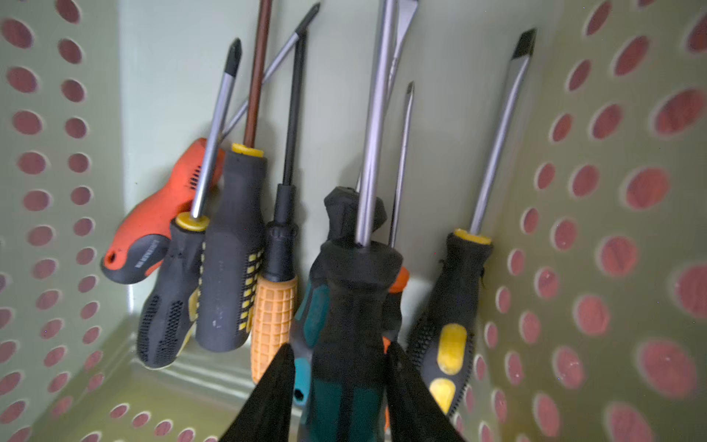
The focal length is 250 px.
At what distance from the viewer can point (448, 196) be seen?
11.1 centimetres

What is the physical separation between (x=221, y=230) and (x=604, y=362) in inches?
5.08

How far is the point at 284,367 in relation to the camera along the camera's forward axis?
0.08 m

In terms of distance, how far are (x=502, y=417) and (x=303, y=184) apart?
0.12 metres

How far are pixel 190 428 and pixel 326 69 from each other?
196 millimetres

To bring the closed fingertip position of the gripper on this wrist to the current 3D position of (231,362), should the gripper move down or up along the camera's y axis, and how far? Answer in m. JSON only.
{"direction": "down", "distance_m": 0.030}

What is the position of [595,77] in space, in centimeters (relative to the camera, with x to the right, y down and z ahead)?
(7.4, -3.8, 7.2)

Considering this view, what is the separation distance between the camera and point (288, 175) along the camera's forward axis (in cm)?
11.6

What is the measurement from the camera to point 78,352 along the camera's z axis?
0.429 ft

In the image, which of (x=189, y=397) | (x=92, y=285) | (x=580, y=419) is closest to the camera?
(x=580, y=419)

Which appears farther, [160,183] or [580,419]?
[160,183]

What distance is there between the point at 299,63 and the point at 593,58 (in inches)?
3.99

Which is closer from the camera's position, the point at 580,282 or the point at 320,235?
the point at 580,282

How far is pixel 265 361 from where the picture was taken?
12.1cm

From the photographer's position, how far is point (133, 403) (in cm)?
14.9

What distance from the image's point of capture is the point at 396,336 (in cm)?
10.7

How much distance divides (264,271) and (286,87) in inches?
3.16

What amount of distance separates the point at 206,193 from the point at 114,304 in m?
0.09

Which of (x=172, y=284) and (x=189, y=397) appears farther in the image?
(x=189, y=397)

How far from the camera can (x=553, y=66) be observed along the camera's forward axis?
9.1 cm

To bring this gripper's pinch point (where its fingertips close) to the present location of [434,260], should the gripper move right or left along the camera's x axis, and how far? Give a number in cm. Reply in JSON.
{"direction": "right", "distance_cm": 4.2}

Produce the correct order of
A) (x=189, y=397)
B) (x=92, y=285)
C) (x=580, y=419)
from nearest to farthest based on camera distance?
(x=580, y=419) → (x=92, y=285) → (x=189, y=397)

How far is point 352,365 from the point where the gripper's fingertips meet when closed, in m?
0.03

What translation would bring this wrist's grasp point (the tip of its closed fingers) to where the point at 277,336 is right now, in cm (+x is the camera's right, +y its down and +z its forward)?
(-3.3, 0.2, 2.5)

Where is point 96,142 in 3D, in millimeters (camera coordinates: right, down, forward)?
(-121, -34, 121)

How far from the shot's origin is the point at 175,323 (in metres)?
0.12

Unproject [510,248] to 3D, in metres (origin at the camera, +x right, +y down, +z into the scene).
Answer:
(0.065, 0.011, 0.097)
